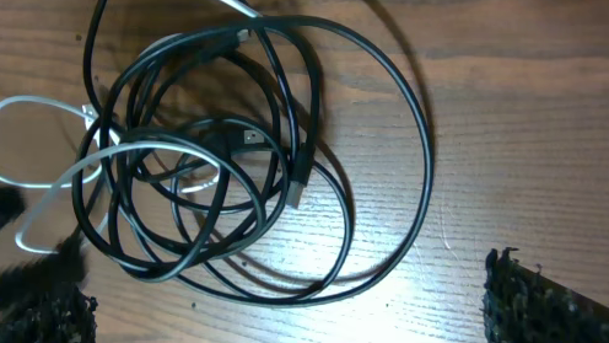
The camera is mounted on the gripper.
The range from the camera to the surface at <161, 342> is 30.7cm.
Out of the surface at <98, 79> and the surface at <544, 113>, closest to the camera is the surface at <544, 113>.
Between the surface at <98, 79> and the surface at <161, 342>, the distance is 20.6cm.
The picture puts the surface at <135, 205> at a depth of 28.3cm.
